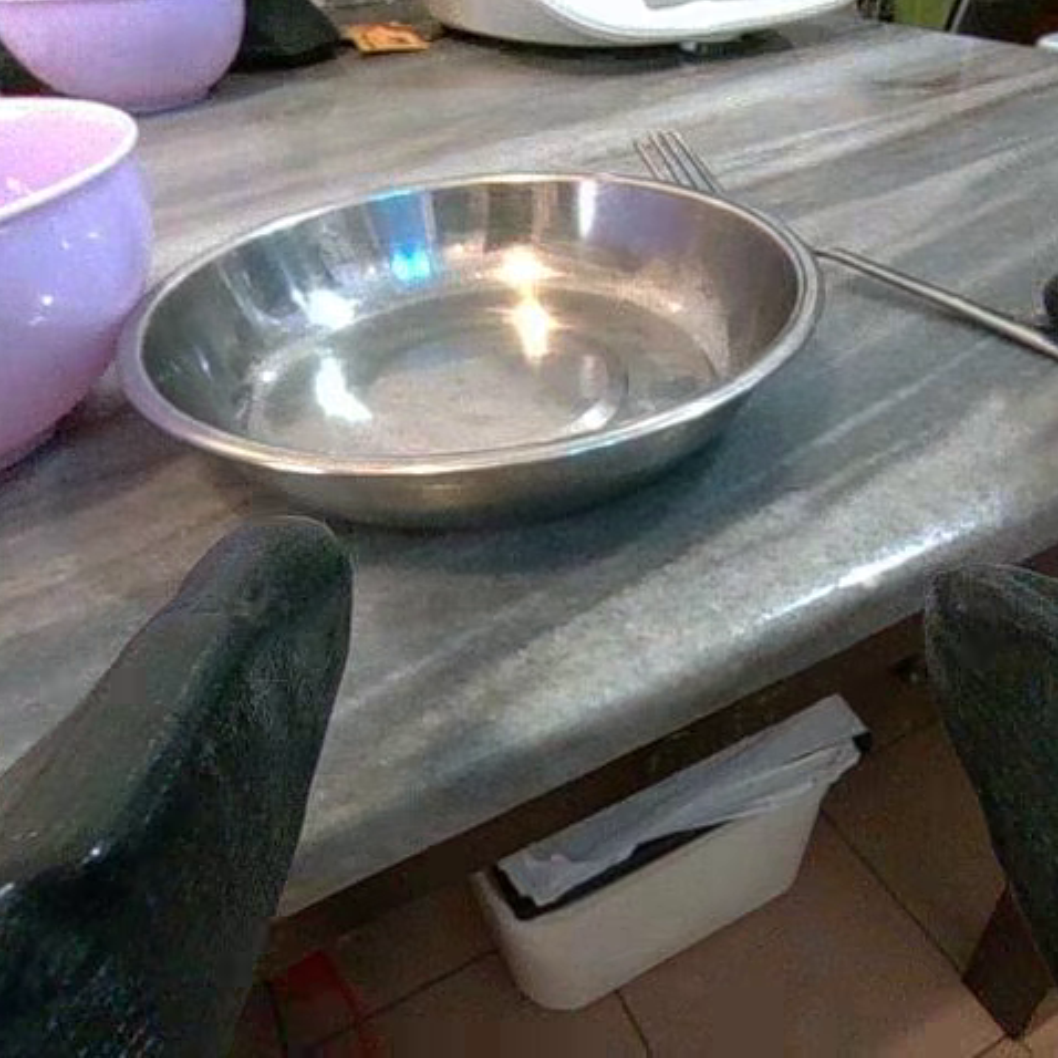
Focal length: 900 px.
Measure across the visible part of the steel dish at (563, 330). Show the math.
True span ≈ 14.5 cm
Endpoints: (139, 411), (818, 283)
Apparent span = √((818 − 139)² + (411 − 283)²) = 691 px
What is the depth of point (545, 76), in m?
0.490
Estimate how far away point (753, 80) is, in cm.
45.6
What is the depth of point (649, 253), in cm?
24.7
